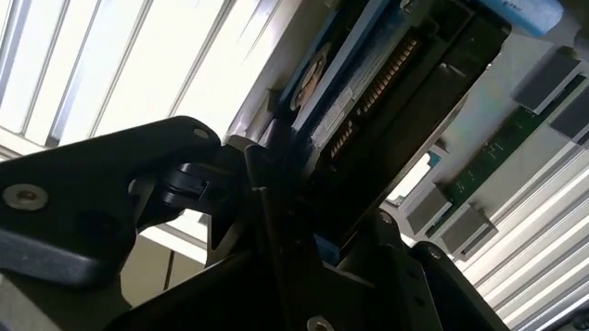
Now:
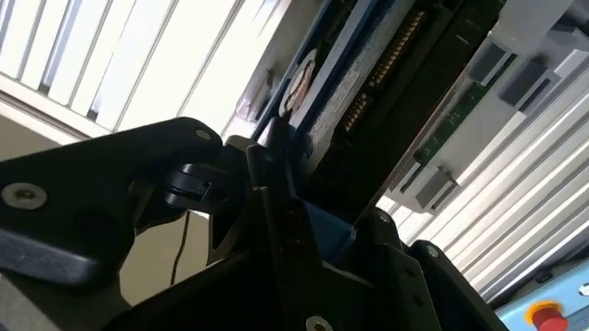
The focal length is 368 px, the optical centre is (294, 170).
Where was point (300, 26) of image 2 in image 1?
[308, 37]
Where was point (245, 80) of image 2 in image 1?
[240, 102]
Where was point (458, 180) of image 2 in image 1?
[492, 218]
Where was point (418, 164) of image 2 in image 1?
[449, 204]
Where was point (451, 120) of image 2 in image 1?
[490, 152]
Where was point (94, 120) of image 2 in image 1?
hidden
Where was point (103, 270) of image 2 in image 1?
on the gripper
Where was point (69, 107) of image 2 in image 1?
[27, 131]
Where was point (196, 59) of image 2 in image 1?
[180, 77]
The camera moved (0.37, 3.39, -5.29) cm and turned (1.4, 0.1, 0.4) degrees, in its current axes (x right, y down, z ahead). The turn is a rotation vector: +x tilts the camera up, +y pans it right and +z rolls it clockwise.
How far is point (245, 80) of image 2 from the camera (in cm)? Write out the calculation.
In image 1: (240, 102)
Lens distortion: small
Corrected for the turn = (240, 102) rotated by (-1.4, -0.1, -0.4) degrees = (239, 112)
Shift in y = 112 − 80 = 32 px
Pixels from centre = 112 − 170 = -58 px
Depth = (focal length × move down − pixels from centre × move ahead) / shift = (368 × 3.39 − (-58) × (-5.29)) / 32 = (1247.52 − 306.82) / 32 = 940.7 / 32 = 29.4 cm
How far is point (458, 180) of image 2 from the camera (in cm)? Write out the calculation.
In image 1: (492, 218)
Lens distortion: small
Corrected for the turn = (492, 218) rotated by (-1.4, -0.1, -0.4) degrees = (492, 226)
Shift in y = 226 − 180 = 46 px
Pixels from centre = 226 − 170 = 56 px
Depth = (focal length × move down − pixels from centre × move ahead) / shift = (368 × 3.39 − 56 × (-5.29)) / 46 = (1247.52 − (-296.24)) / 46 = 1543.76 / 46 = 33.6 cm
